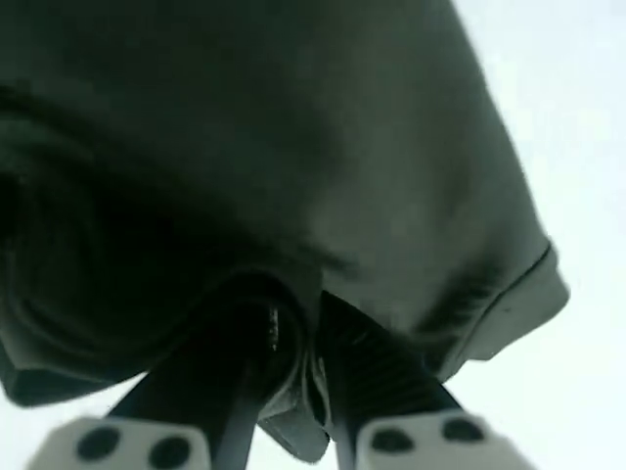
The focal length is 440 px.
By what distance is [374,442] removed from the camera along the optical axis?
0.238 ft

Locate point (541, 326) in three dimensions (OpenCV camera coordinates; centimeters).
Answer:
(10.4, 4.3, 21.0)

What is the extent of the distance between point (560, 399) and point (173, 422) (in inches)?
8.92

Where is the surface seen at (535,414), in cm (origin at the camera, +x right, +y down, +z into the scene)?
(11.2, 9.4, 23.2)

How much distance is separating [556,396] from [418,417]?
0.194m

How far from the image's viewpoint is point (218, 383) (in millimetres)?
90

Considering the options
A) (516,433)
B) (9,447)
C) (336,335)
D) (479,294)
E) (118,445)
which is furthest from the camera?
(516,433)

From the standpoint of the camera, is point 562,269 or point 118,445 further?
point 562,269

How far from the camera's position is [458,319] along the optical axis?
0.570ft

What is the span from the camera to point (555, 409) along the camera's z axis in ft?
0.777

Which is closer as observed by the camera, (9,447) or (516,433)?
(9,447)

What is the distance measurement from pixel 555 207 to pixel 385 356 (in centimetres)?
12.8

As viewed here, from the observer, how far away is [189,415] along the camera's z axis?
80mm

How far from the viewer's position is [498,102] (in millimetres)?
162

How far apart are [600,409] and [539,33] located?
212 millimetres

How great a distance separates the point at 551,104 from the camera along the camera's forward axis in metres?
0.170

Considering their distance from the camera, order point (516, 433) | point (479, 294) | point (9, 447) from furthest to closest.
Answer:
point (516, 433), point (479, 294), point (9, 447)

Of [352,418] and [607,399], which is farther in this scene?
[607,399]

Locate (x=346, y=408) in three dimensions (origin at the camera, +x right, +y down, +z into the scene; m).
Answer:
(0.005, 0.033, 0.085)

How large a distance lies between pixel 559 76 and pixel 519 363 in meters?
0.131

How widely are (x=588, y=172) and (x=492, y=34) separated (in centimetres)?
7.9

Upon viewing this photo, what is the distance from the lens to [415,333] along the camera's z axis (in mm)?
175

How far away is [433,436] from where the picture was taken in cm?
7.4
